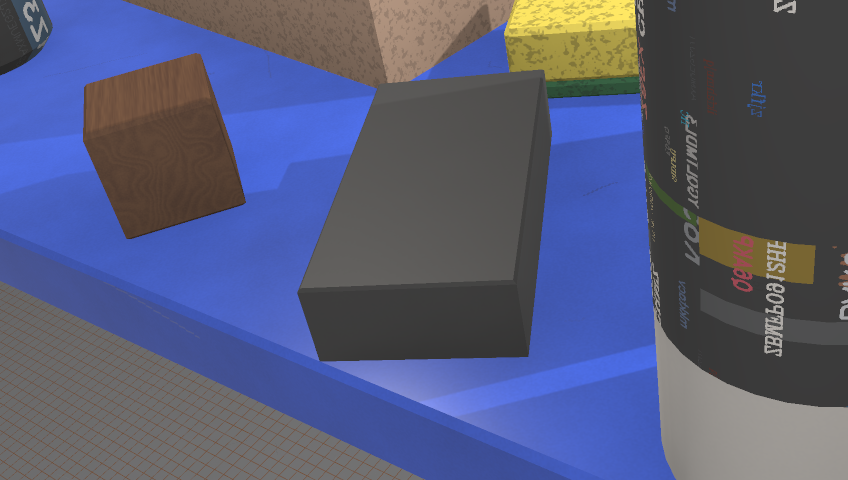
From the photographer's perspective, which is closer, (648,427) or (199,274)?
(648,427)

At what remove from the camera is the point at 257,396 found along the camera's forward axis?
0.290m

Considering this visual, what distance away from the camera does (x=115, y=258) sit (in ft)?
1.033

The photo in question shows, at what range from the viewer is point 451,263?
9.47 inches

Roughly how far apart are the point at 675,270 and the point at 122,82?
0.708ft

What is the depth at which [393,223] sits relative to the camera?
0.848 ft

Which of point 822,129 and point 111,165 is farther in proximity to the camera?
point 111,165

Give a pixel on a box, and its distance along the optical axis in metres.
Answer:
(435, 224), 0.255 metres

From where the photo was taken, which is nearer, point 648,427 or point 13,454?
point 648,427

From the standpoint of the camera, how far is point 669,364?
189 mm

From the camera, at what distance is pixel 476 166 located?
27.3cm

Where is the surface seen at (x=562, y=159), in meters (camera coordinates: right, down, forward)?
(0.044, -0.025, 0.314)

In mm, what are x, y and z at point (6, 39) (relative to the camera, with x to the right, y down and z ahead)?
(-186, -89, 444)

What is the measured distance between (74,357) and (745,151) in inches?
66.87

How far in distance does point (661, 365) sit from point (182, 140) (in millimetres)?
173

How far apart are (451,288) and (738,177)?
99 mm

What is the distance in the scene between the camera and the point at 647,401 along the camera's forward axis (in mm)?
227

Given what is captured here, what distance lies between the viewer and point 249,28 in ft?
1.389
